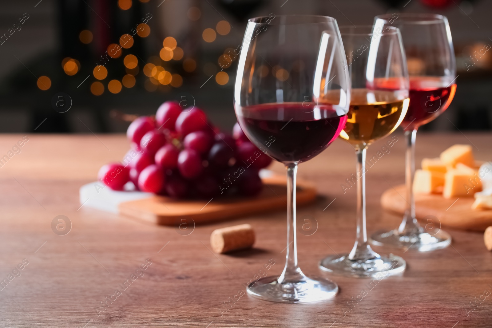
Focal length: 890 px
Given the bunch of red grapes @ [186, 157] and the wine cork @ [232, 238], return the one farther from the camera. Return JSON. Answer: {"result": "bunch of red grapes"}
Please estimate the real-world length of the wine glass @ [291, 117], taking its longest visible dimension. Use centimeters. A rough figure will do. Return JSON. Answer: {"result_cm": 22}
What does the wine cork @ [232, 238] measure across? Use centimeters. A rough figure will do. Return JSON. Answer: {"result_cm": 2}
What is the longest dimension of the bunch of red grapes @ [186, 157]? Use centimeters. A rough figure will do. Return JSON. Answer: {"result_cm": 18}
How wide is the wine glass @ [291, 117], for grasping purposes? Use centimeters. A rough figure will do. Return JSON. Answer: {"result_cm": 8}
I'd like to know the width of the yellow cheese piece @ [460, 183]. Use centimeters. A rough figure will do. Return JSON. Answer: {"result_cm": 4}
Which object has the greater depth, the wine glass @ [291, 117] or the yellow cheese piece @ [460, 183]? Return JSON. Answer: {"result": "yellow cheese piece"}
